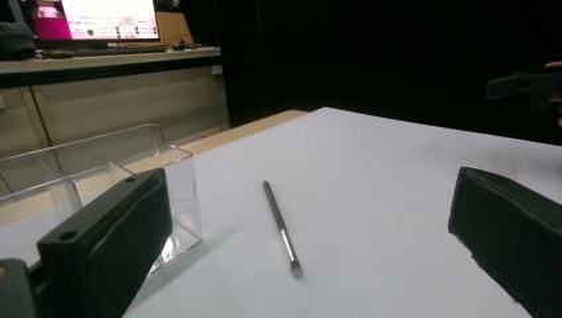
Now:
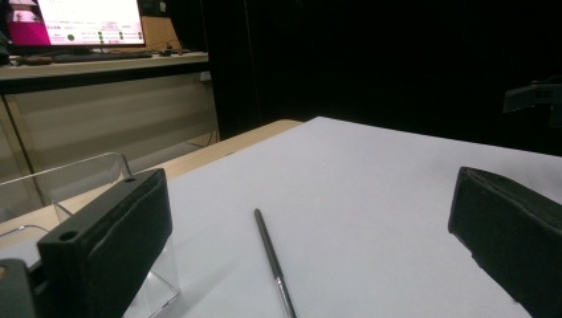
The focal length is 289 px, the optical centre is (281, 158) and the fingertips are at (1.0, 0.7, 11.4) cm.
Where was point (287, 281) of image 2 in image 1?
[290, 234]
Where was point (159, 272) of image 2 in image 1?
[185, 225]
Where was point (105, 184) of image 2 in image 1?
[142, 152]
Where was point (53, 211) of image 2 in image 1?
[108, 171]
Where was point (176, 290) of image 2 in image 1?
[199, 238]
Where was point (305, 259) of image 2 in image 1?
[306, 218]
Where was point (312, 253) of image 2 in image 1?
[312, 215]
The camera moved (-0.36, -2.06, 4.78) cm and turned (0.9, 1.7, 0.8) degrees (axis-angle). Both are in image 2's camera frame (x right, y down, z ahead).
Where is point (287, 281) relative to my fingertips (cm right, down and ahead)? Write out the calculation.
In image 1: (290, 234)
Lens distortion: small
Without the rotation = (290, 234) rotated by (-0.9, -1.7, -0.8) degrees = (283, 239)
Shift in y = 239 − 281 = -42 px
Pixels from centre = 239 − 158 = 81 px
Depth = (focal length × move down − pixels from centre × move ahead) ÷ shift = (289 × (-2.06) − 81 × 4.78) ÷ (-42) = (-595.34 − 387.18) ÷ (-42) = -982.52 ÷ (-42) = 23.4 cm
Right of the camera = (x − centre x) × depth ÷ focal length = (287 − 281) × 23.4 ÷ 289 = 0.5 cm
Down from the camera = (y − centre y) × depth ÷ focal length = (281 − 158) × 23.4 ÷ 289 = 10.0 cm
Offset = (right, down, depth) − fingertips = (0.5, 10.0, 23.4) − (1.0, 0.7, 11.4) = (-0.5, 9.3, 12.0) cm
Is that point where the fingertips would close? no
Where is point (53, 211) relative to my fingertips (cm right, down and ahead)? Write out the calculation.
In image 1: (108, 171)
Lens distortion: small
Without the rotation = (108, 171) rotated by (-0.9, -1.7, -0.8) degrees = (96, 178)
Shift in x = 96 − 53 = 43 px
Pixels from centre = 96 − 281 = -185 px
Depth = (focal length × move right − pixels from centre × move ahead) ÷ shift = (289 × (-0.36) − (-185) × 4.78) ÷ 43 = (-104.04 − (-884.3)) ÷ 43 = 780.26 ÷ 43 = 18.1 cm
Right of the camera ≈ -14.5 cm
Down from the camera ≈ 3.3 cm
Offset = (right, down, depth) − fingertips = (-14.5, 3.3, 18.1) − (1.0, 0.7, 11.4) = (-15.5, 2.6, 6.7) cm
Is that point where the fingertips would close? no
